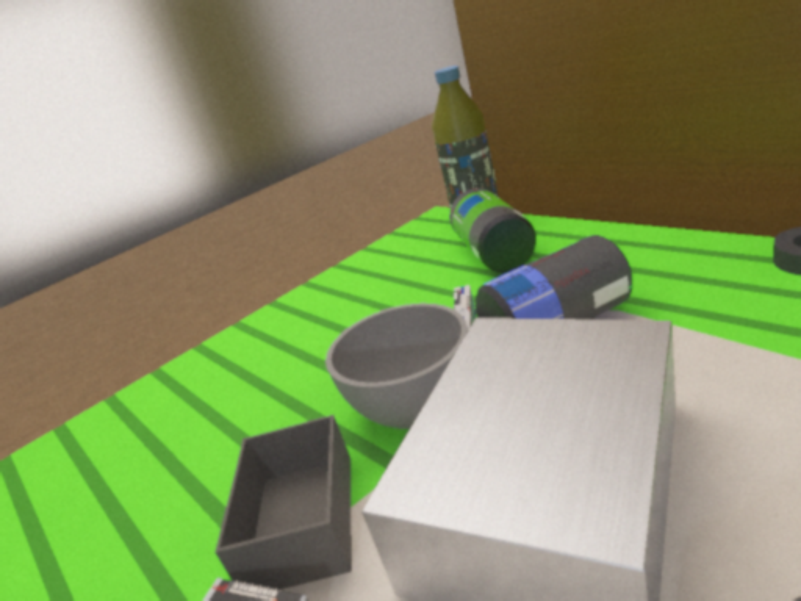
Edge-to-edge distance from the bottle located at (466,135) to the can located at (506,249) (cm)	1.8 cm
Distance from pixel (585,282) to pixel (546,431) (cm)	19.9 cm
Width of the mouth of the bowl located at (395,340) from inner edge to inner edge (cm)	10.2 cm
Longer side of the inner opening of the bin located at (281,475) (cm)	9.3 cm
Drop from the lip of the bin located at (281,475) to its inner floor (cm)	4.0 cm
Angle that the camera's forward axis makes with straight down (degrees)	63 degrees
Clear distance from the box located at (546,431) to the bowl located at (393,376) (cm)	0.4 cm
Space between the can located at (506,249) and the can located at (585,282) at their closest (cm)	8.1 cm
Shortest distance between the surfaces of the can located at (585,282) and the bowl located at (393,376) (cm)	3.2 cm
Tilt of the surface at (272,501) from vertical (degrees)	90 degrees
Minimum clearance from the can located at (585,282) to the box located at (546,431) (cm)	3.0 cm
